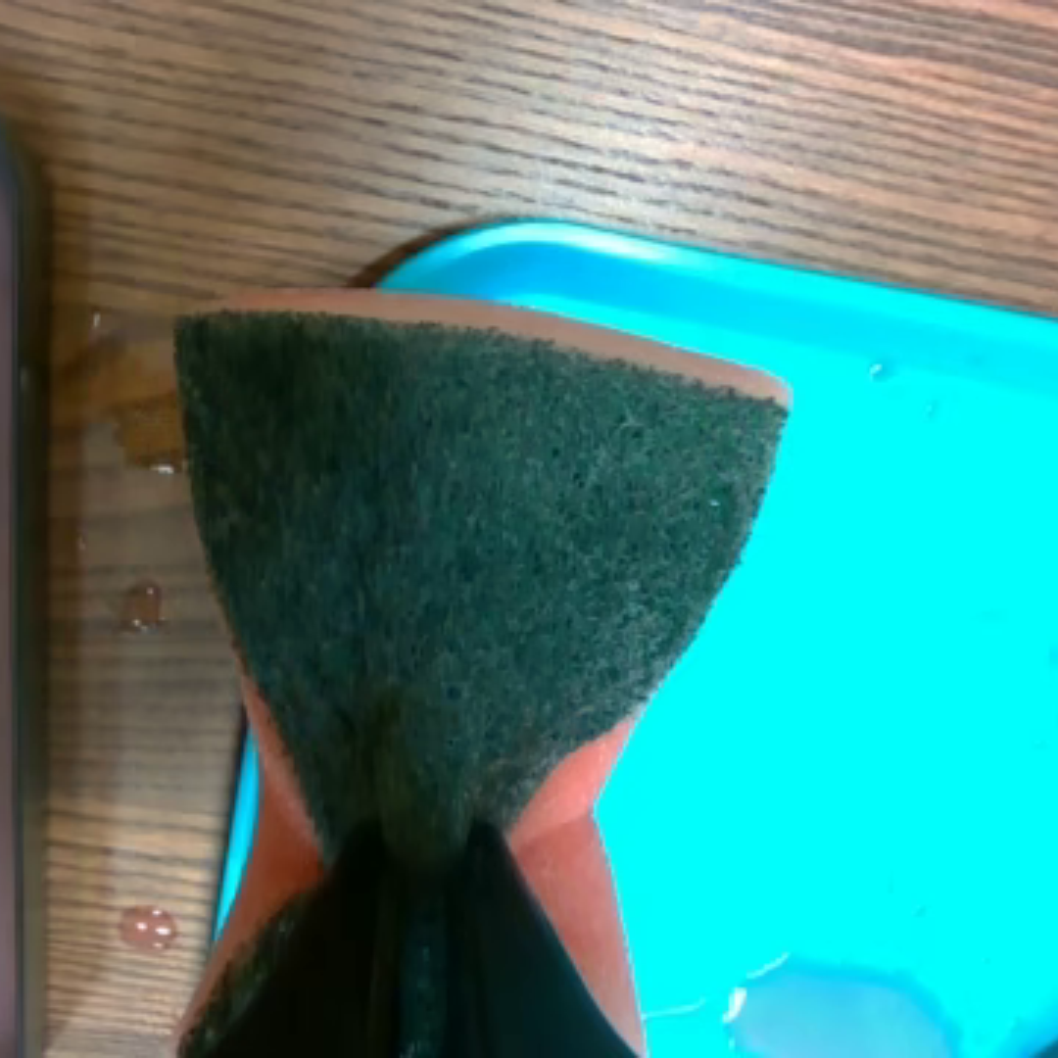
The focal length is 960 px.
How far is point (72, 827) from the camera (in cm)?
24.1
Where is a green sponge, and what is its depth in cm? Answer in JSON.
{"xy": [480, 489], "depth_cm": 8.6}
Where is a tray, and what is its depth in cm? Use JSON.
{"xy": [930, 833], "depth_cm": 25.4}
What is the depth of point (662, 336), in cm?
20.9
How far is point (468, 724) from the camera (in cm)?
8.6
